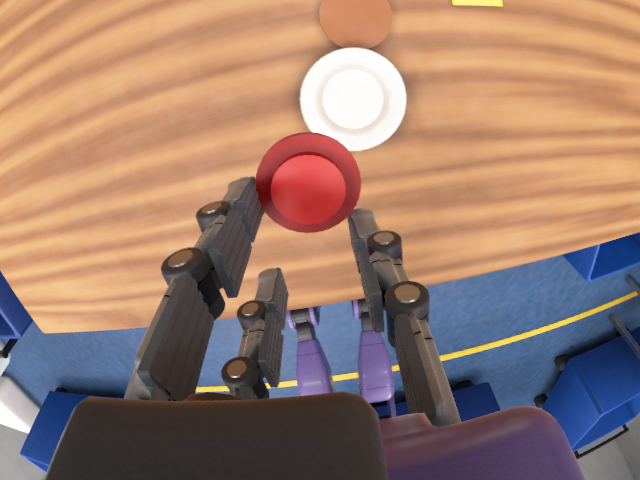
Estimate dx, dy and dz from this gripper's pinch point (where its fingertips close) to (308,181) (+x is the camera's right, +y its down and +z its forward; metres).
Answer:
(-0.001, -0.033, -0.010)

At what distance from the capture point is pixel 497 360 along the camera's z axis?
1.987 metres

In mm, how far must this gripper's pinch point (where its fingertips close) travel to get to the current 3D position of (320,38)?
279

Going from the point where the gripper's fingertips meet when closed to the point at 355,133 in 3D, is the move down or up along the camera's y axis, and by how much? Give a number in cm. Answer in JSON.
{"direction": "up", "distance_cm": 13.0}

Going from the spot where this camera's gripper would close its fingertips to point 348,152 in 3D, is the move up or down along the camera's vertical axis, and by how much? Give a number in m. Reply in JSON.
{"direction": "up", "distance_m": 0.047}

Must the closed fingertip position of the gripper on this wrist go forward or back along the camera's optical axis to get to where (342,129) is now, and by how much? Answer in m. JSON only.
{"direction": "forward", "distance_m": 0.209}

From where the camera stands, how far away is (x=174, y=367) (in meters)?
0.068

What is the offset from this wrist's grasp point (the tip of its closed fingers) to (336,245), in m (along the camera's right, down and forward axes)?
(0.027, 0.000, 0.299)

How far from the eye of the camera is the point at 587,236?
1.505 ft

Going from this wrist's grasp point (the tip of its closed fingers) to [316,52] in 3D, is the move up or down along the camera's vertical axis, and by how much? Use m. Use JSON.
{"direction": "up", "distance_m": 0.214}

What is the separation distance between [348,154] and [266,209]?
4.7 cm

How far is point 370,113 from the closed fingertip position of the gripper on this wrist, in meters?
0.261

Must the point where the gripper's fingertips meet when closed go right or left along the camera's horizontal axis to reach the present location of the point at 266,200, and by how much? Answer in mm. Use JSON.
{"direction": "left", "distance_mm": 21}

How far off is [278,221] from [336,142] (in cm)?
4.8

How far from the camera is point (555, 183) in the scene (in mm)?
407

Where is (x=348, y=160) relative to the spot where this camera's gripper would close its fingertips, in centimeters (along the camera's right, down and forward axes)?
(1.7, -4.4, -0.7)

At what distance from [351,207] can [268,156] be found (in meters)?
0.047

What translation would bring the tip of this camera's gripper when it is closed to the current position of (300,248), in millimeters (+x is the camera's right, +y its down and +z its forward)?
(-23, 4, 300)

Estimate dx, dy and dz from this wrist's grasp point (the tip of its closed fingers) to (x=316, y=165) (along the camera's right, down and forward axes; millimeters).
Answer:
(3, -40, -13)

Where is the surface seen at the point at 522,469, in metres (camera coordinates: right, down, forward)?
(0.025, 0.029, 0.029)
